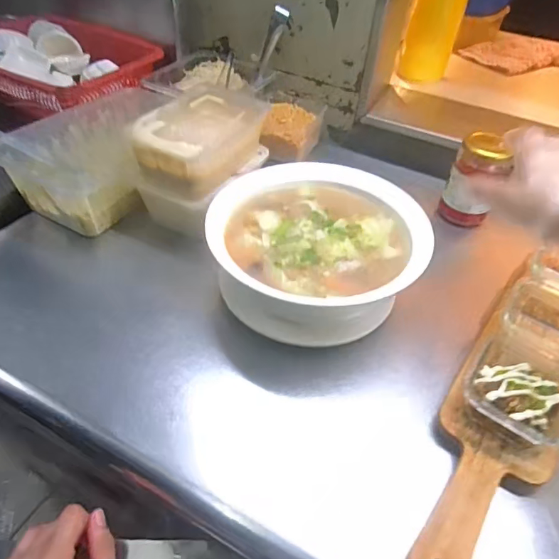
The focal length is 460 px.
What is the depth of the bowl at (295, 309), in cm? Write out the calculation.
Opposite edges: (206, 244), (435, 244)
Actual size ≈ 25.7 cm
Apparent size = 435 − 206 = 229 px
Distance from the camera = focal length × actual size ÷ apparent size = 460 × 25.7 ÷ 229 = 51.6 cm
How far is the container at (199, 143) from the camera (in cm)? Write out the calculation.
Opposite edges: (128, 136), (260, 136)
Actual size ≈ 16.8 cm
Apparent size = 260 − 128 = 132 px
Distance from the camera = focal length × actual size ÷ apparent size = 460 × 16.8 ÷ 132 = 58.5 cm
